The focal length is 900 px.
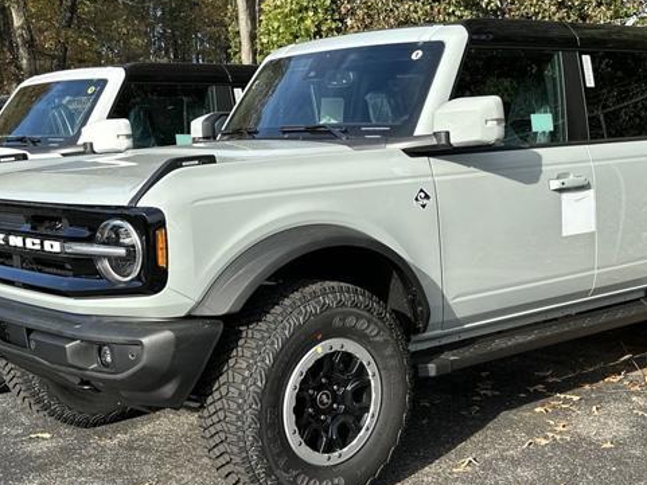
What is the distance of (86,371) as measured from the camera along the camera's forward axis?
3302mm

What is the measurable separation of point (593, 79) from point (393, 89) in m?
1.20

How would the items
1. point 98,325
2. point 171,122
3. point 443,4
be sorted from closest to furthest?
point 98,325, point 171,122, point 443,4

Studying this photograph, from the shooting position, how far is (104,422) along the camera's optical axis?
4.93 meters

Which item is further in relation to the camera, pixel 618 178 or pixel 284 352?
pixel 618 178

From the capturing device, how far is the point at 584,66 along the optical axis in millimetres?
4732

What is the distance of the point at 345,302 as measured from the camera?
3589mm

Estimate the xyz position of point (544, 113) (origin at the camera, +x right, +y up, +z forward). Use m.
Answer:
(1.12, 0.66, 4.55)

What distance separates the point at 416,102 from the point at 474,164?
1.29 ft

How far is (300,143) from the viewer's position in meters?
4.19

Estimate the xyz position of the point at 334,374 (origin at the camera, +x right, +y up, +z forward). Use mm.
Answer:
(44, -532, 3626)

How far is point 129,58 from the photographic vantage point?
28.5m

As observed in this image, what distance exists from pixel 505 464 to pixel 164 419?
6.28 ft

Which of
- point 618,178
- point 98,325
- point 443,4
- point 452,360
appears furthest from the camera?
point 443,4

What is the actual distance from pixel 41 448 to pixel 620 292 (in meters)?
3.16

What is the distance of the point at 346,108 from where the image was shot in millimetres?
4408

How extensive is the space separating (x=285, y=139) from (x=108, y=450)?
179 cm

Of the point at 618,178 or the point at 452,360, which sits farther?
the point at 618,178

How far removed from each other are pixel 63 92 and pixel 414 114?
383 centimetres

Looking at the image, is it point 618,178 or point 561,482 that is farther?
point 618,178

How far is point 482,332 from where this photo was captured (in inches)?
169

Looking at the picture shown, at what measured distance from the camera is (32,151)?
6.45 metres

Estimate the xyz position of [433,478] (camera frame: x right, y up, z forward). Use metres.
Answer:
(0.49, -1.05, 3.97)
